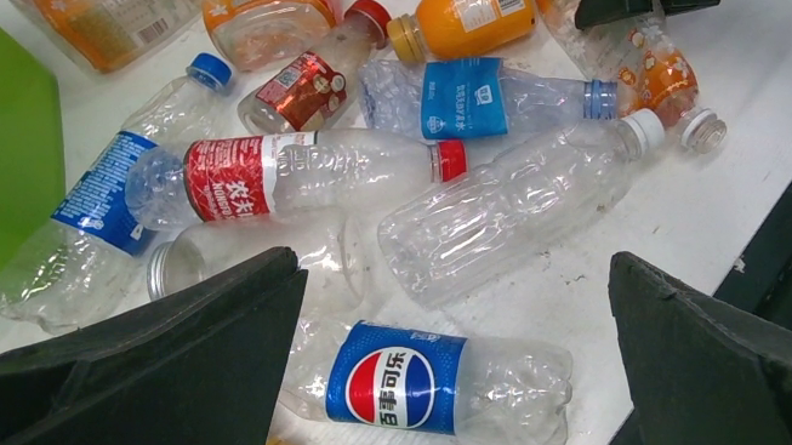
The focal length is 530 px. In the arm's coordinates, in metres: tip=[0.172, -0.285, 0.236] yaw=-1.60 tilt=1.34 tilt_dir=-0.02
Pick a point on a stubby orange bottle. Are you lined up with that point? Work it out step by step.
Stubby orange bottle: at (474, 12)
Spot straight below the gripper: (477, 358)
Offset right in the picture ~ -0.003 m
Offset up in the picture ~ 0.258 m
Picture right, in the arm's axes = (cos(yaw), sin(yaw)) = (cos(-1.60), sin(-1.60)) = (-0.029, -1.000)
Picture up, in the arm's axes = (-sin(yaw), cos(yaw)) = (1.000, -0.029)
Move = offset right * picture right + offset up * picture up = -0.003 * (-0.029, -1.000) + 0.258 * (1.000, -0.029) = (0.258, -0.004) m
New position = tip + move = (0.172, -0.285) + (0.258, -0.004) = (0.430, -0.289) m
Length of the move = sqrt(0.258**2 + (-0.004)**2) = 0.258 m
Lined up (within 0.02 m)? 0.258 >= 0.02, so no
